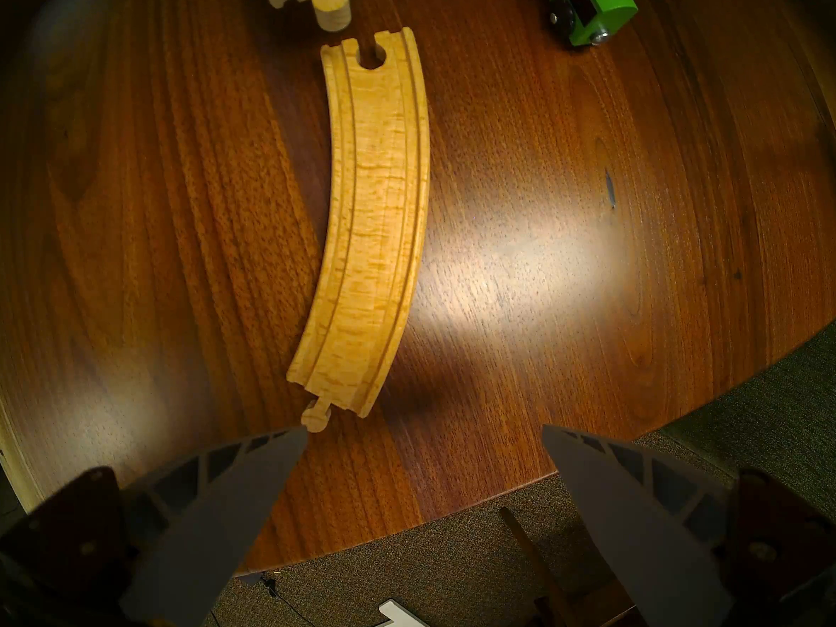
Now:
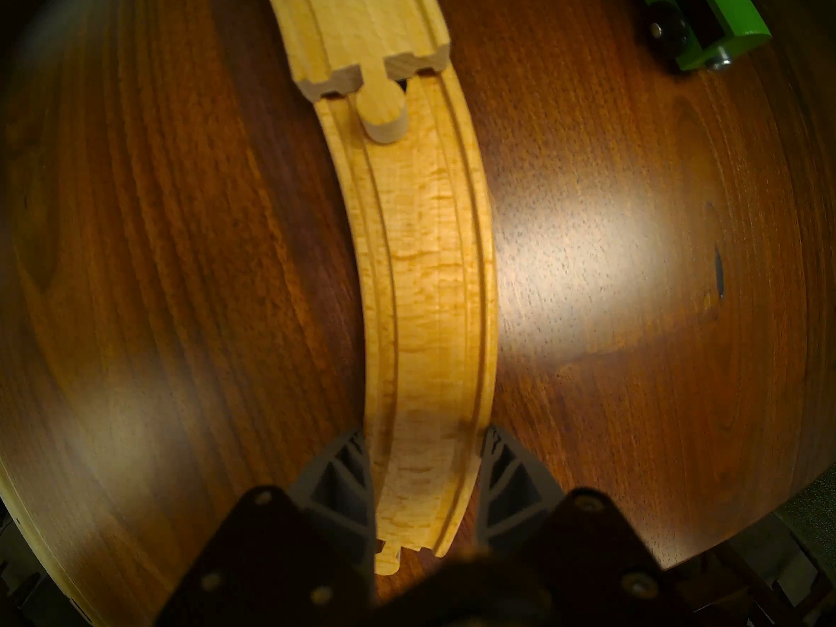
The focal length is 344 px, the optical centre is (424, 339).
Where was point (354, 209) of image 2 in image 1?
[342, 128]
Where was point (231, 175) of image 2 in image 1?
[251, 110]
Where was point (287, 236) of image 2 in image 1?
[290, 153]
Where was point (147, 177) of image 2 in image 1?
[183, 111]
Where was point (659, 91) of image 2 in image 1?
[557, 61]
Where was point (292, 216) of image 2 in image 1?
[295, 139]
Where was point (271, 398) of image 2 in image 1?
[270, 280]
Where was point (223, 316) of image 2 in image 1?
[236, 214]
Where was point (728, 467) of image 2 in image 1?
[642, 351]
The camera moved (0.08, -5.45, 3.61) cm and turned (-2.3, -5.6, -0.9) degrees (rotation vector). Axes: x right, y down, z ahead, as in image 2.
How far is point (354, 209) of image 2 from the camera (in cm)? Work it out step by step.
Same point in image 1: (342, 128)
Lens distortion: too large to triangulate
Depth ≈ 9.5 cm
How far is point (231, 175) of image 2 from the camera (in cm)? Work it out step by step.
Same point in image 1: (251, 110)
Lens distortion: too large to triangulate
Depth ≈ 10.2 cm
